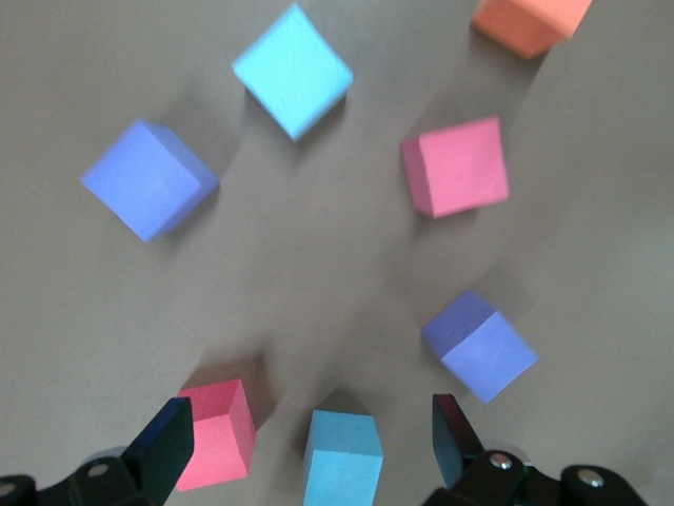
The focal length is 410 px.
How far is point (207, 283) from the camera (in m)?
0.36
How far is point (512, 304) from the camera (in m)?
0.39
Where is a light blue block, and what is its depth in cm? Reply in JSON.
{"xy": [291, 69], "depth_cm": 27.3}
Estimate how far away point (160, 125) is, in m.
0.31
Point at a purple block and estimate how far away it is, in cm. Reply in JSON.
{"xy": [471, 337], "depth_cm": 32.9}
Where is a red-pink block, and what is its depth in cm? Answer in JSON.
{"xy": [455, 163], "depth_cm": 29.6}
